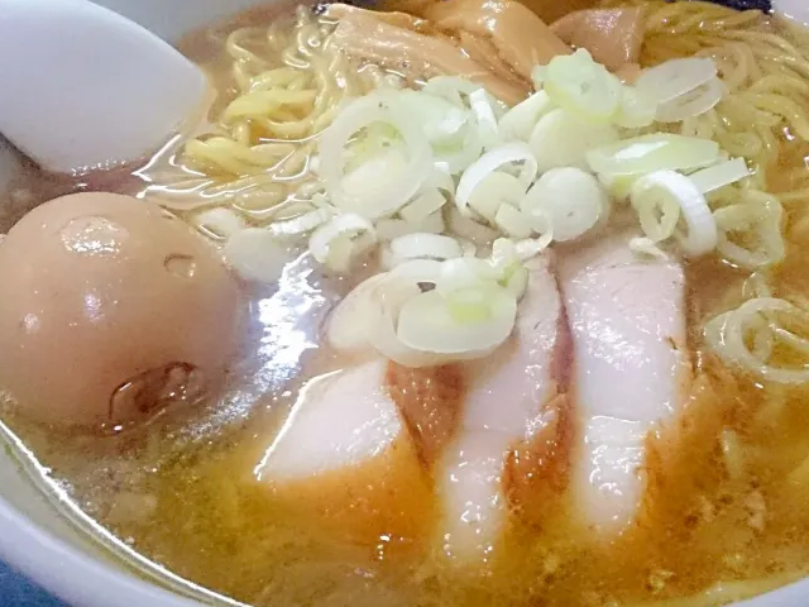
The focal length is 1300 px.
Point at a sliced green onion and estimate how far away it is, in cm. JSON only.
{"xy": [649, 158], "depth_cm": 24.2}
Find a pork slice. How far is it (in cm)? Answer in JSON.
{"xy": [507, 428], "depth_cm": 21.3}
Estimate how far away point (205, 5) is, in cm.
30.0
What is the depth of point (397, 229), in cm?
24.1
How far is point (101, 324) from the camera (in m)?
0.21
